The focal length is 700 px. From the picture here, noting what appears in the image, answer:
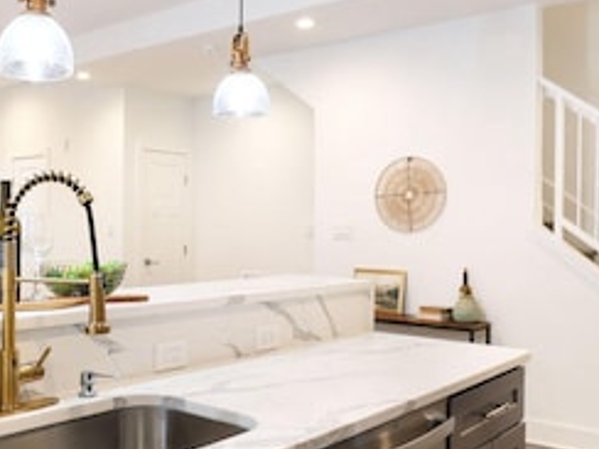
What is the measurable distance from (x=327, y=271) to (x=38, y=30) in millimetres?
3772

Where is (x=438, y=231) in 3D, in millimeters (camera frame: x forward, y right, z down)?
(4977, 903, 55)

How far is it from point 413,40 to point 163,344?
3.70 metres

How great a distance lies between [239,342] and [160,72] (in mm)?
4423

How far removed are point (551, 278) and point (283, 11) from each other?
238cm

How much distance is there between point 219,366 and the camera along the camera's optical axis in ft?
7.03

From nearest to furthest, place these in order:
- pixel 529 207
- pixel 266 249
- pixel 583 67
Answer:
pixel 529 207 → pixel 583 67 → pixel 266 249

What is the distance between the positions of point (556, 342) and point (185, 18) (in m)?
3.33

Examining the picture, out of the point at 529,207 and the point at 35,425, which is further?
the point at 529,207

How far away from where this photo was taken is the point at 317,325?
2.71 m

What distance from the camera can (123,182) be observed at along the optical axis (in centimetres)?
662

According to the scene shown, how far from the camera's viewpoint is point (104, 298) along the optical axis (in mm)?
1827

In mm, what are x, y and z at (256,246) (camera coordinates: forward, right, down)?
(7097, -478, 229)

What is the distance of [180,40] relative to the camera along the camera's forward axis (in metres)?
5.21

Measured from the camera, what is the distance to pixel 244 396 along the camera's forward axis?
1.78 m

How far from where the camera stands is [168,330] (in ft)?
6.70

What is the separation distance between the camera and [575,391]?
14.7 feet

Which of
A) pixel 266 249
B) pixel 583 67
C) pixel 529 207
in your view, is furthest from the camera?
pixel 266 249

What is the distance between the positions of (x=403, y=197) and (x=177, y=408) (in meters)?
3.60

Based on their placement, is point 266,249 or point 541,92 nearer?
point 541,92

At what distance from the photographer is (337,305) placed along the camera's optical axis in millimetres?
2834

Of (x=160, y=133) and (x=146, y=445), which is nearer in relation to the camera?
(x=146, y=445)

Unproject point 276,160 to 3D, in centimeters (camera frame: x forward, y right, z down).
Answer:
(699, -28, -63)
